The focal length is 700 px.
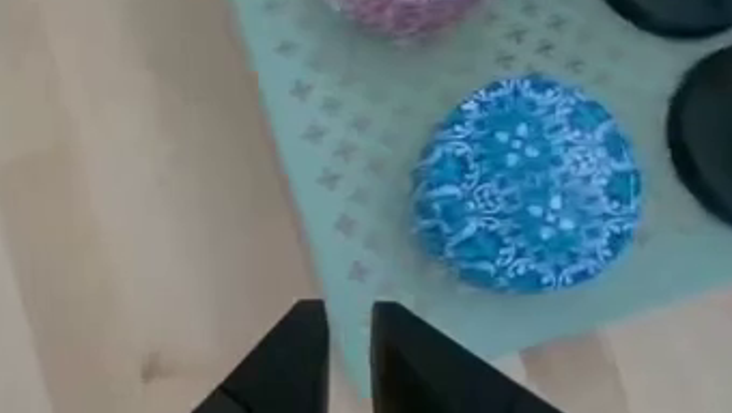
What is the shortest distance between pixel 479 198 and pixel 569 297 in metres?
0.062

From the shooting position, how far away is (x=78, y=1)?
362 mm

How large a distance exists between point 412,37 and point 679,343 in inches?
9.88

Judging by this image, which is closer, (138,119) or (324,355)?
(324,355)

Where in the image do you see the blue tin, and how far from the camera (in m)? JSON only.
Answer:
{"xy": [530, 186], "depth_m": 0.202}

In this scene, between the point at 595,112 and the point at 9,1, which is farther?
the point at 9,1

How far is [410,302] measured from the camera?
22.8cm

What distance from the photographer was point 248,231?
357mm

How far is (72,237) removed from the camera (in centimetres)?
34.0

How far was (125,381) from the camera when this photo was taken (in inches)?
13.09

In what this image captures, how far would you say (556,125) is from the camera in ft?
0.677

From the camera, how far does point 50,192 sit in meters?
0.342

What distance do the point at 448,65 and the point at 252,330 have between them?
0.573ft

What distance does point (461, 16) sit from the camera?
22.9 centimetres

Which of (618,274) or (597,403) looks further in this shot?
(597,403)

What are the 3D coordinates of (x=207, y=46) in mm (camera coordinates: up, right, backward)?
(87, -86, -371)

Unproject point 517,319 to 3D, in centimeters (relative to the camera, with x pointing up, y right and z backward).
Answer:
(-3.7, 4.9, -23.3)

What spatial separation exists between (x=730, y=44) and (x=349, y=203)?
15.1 cm
